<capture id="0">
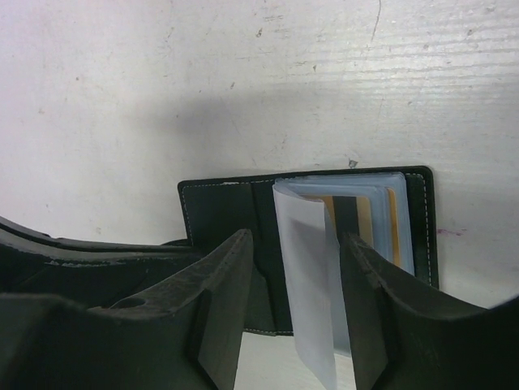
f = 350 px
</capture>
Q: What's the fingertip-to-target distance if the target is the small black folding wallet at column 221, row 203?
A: 8.2 centimetres.
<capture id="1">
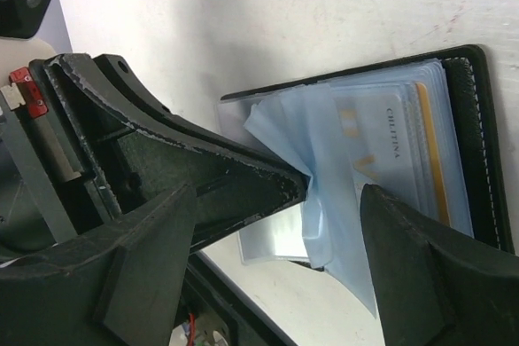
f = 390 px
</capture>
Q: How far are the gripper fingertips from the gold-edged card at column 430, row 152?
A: 5.8 centimetres.
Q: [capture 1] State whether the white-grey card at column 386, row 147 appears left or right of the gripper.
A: Right.
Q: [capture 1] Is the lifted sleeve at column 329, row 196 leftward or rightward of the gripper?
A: Right.
